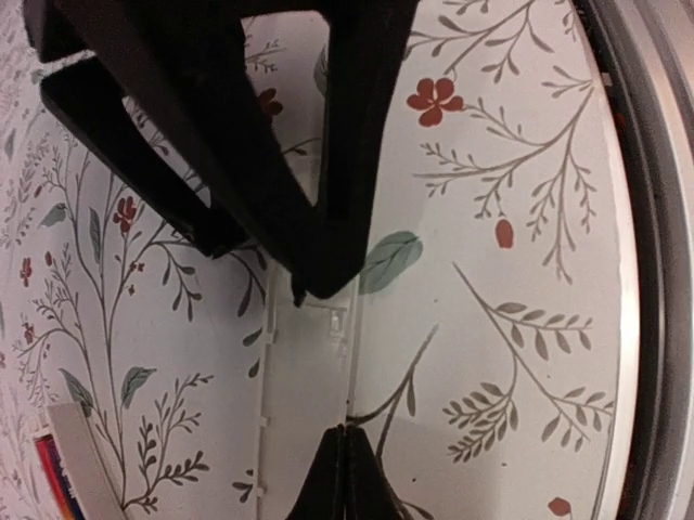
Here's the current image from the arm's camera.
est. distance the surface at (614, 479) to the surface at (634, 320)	51 mm
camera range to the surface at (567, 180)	97 mm
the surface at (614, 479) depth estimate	80 mm
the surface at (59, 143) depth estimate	167 mm
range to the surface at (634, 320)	87 mm
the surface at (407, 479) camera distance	96 mm
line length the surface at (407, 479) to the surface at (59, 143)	241 mm
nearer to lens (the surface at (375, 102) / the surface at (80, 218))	the surface at (375, 102)
